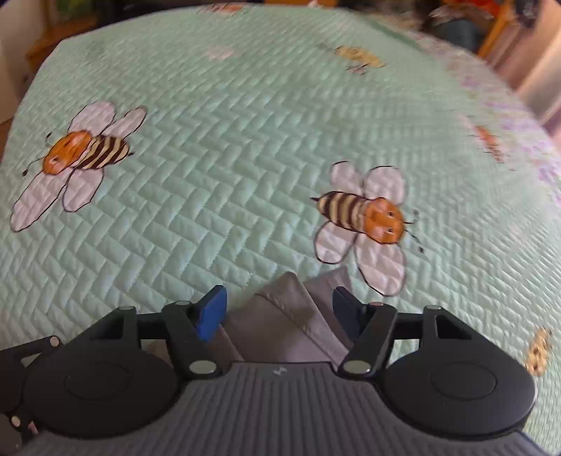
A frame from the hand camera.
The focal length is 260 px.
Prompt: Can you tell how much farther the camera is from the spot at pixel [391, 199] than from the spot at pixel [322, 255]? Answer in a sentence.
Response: Subtracting the depth of the spot at pixel [322, 255] from that of the spot at pixel [391, 199] gives 4.0 cm.

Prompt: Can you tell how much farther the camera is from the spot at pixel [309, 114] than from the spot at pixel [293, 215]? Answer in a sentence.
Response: Subtracting the depth of the spot at pixel [293, 215] from that of the spot at pixel [309, 114] gives 6.5 cm.

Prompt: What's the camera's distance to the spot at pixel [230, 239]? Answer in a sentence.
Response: The spot at pixel [230, 239] lies at roughly 20.1 cm from the camera.

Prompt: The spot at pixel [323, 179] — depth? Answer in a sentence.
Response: In this image, the depth of the spot at pixel [323, 179] is roughly 24.4 cm.

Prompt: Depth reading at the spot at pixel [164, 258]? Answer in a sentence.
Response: As far as I can tell, the spot at pixel [164, 258] is 18.5 cm from the camera.

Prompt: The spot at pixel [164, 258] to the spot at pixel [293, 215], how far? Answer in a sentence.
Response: The spot at pixel [293, 215] lies at a distance from the spot at pixel [164, 258] of about 11.1 cm.

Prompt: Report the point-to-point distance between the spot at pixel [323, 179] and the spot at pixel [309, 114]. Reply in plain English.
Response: Straight-line distance, the spot at pixel [323, 179] to the spot at pixel [309, 114]: 9.6 cm.

